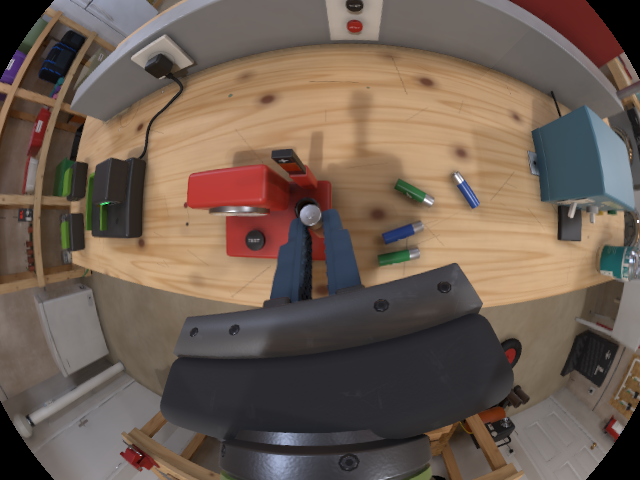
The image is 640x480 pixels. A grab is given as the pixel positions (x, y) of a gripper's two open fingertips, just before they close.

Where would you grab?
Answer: [[370, 241], [430, 221]]

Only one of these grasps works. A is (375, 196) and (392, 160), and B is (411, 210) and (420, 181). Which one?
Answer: B

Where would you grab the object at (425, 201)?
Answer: [[407, 207], [418, 181]]

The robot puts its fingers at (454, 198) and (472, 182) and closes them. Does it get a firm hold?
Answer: Yes

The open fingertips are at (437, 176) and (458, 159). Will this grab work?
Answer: No

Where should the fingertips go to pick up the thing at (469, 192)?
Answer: [[455, 198], [471, 182]]

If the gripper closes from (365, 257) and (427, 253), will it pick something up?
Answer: Yes

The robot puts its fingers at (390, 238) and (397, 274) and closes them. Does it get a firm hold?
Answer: No

